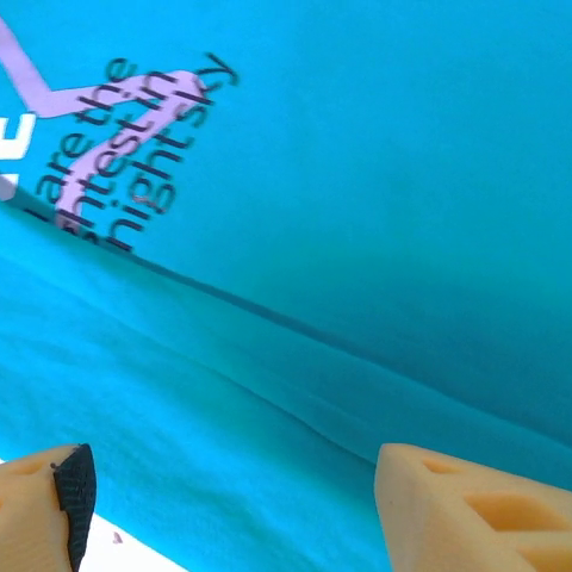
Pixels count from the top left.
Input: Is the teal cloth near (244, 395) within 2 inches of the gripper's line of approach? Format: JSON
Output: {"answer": true}
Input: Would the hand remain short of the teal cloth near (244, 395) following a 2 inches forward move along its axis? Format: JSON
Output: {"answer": true}
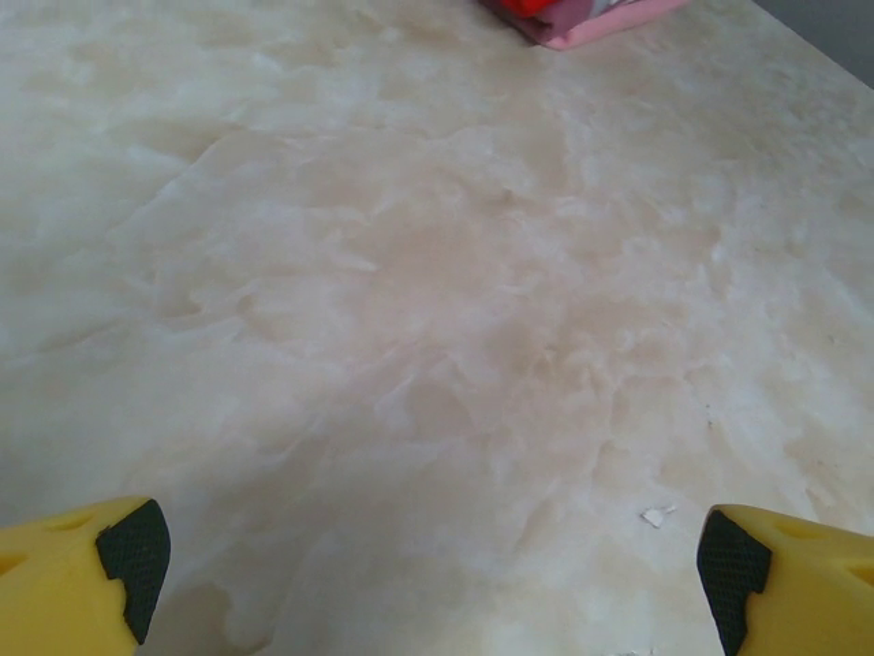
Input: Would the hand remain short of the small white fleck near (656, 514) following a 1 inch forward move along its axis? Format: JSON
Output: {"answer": true}
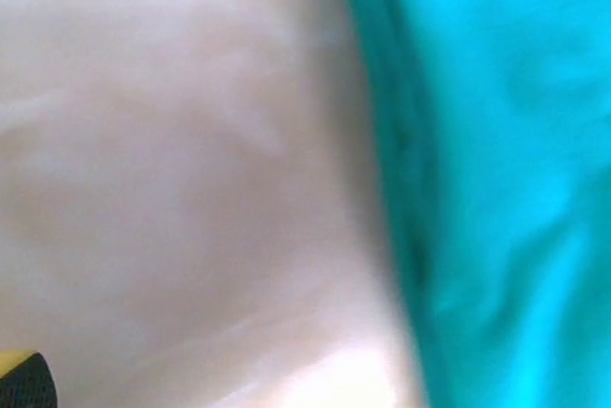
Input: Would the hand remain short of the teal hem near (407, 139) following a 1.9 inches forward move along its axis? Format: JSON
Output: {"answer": true}
